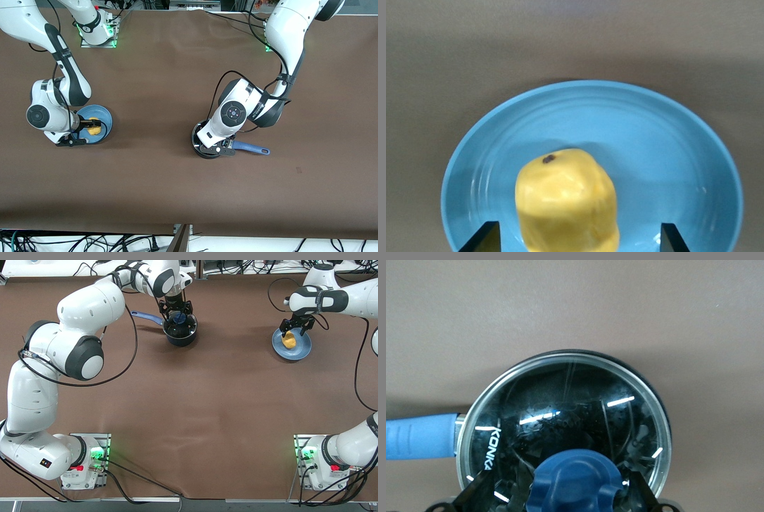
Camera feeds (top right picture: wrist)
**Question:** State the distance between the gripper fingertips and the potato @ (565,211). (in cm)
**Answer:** 2.3 cm

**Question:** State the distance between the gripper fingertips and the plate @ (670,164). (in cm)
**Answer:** 7.0 cm

